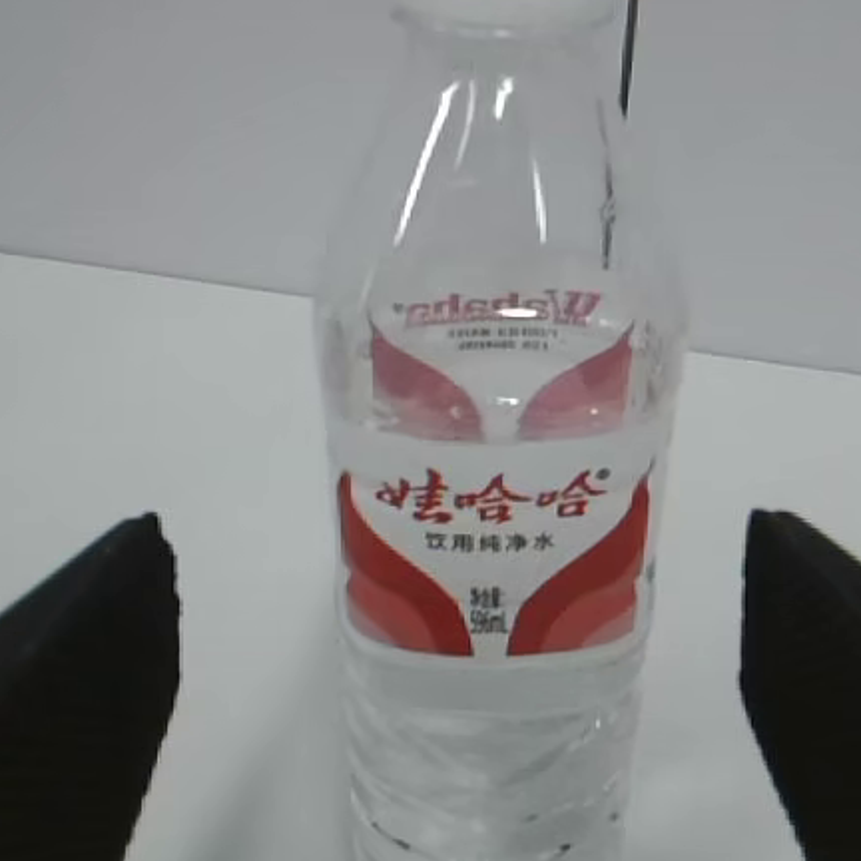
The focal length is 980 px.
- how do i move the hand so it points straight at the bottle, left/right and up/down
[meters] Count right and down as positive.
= [0.008, -0.020]
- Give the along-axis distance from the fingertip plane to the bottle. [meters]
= 0.039
